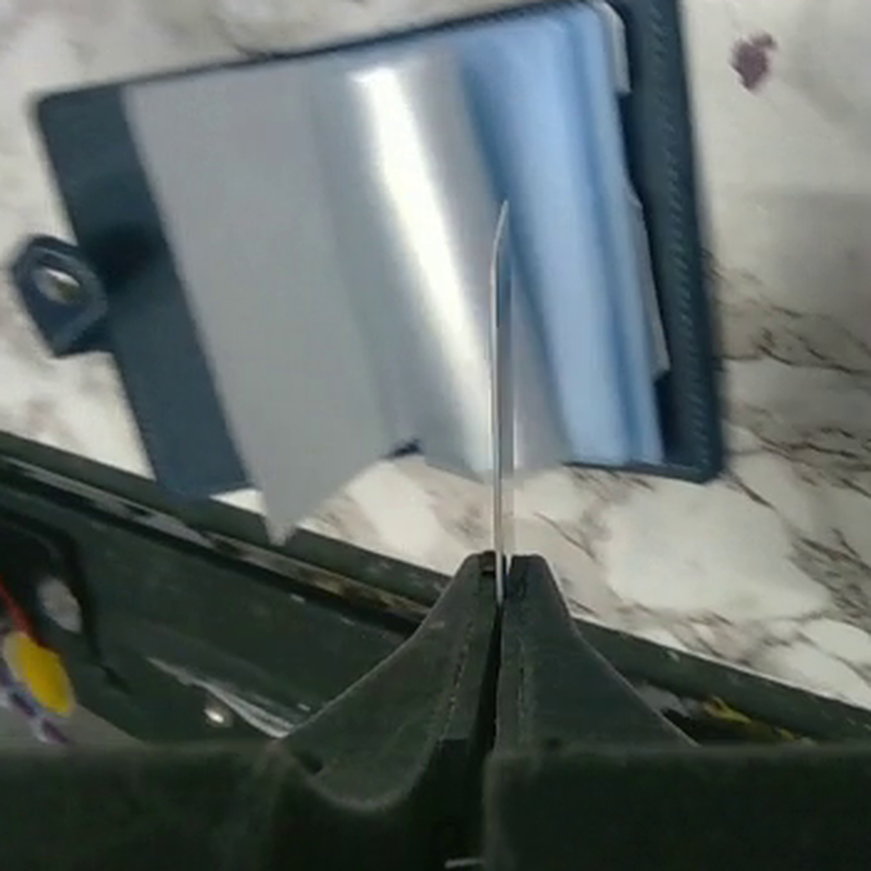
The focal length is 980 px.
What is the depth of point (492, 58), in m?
0.193
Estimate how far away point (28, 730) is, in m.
0.559
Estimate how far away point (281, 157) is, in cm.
20.6
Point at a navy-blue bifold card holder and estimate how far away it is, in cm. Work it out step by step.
Pixel: (276, 264)
Opposite edges: (23, 302), (704, 225)
Apparent span = √((704 − 23)² + (302 − 225)²) = 685 px
Physical span ≈ 15.3 cm
Depth = focal length × physical span ÷ apparent span = 980 × 15.3 ÷ 685 = 21.9 cm
